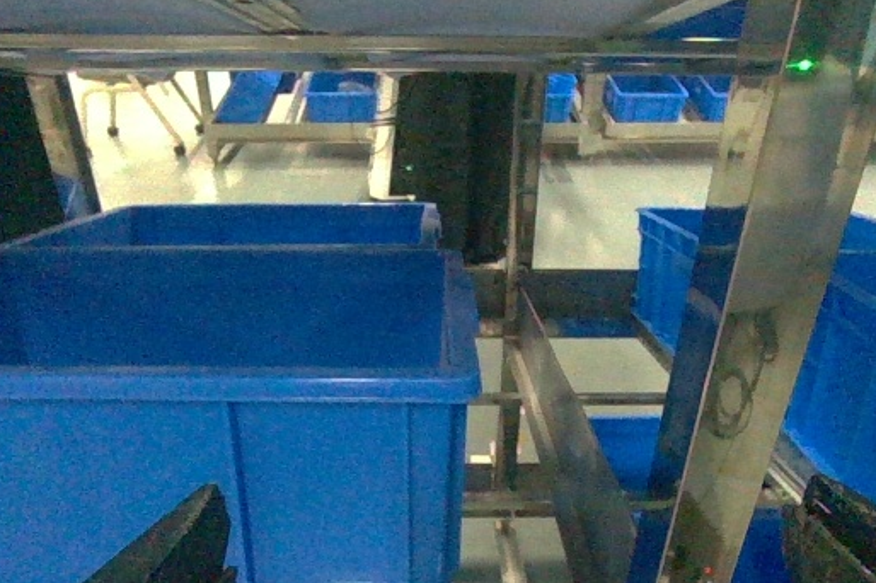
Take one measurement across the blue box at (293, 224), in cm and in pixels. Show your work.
True size ≈ 47.3 cm
Edges: (67, 224), (438, 225)
Apparent size = √((438 − 67)² + (225 − 224)²) = 371 px
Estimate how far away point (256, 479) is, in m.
0.402
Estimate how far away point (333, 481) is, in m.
0.402
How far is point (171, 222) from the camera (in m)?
1.018
